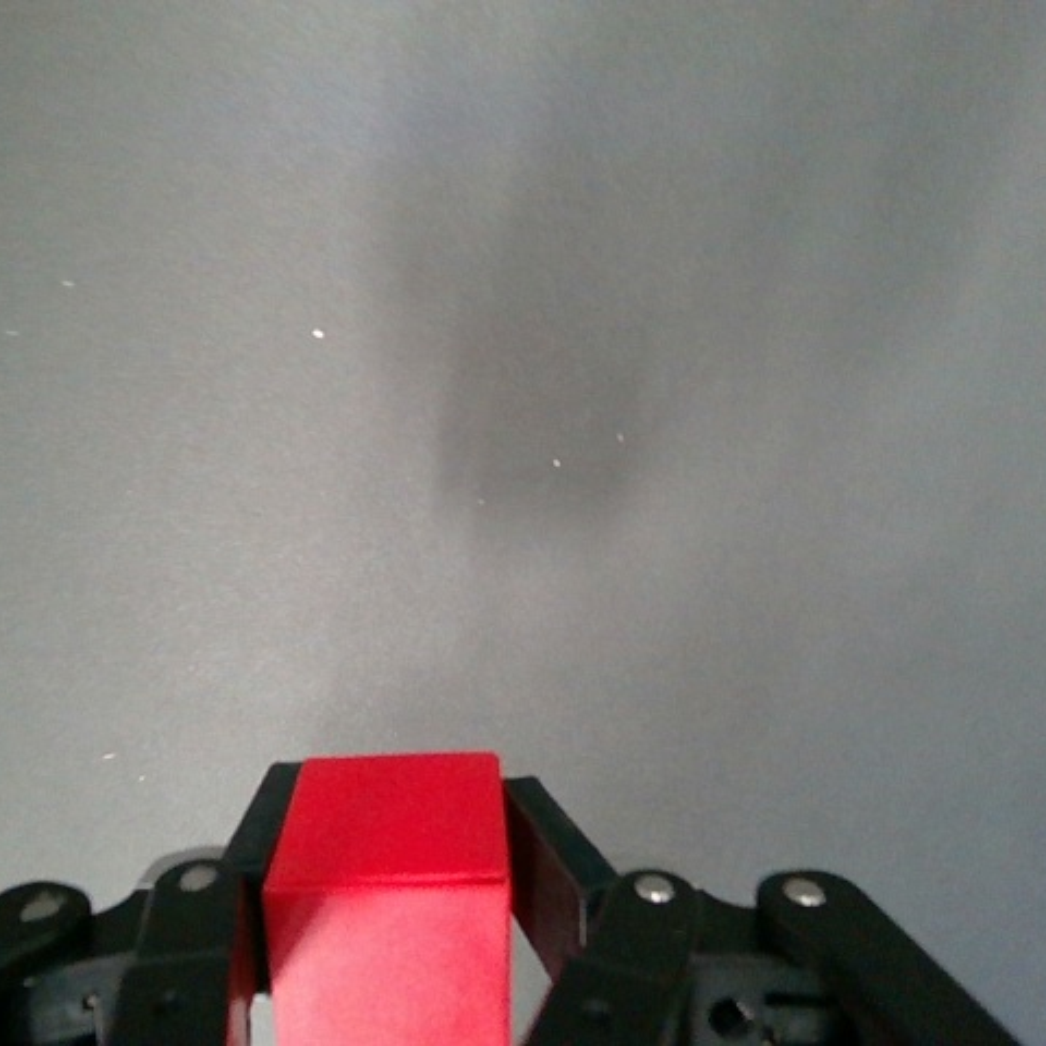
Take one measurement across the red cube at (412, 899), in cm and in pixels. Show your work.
True span ~ 3.3 cm
Edges: (264, 899), (508, 899)
Apparent span = 508 - 264 = 244 px
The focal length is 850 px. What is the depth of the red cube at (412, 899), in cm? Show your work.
Distance from the camera = focal length * true span / apparent span = 850 * 3.3 / 244 = 11.5 cm
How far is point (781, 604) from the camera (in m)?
0.240
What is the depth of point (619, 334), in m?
0.216
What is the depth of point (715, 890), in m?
0.273
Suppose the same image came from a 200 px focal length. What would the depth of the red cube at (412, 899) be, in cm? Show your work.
Distance from the camera = focal length * true span / apparent span = 200 * 3.3 / 244 = 2.7 cm
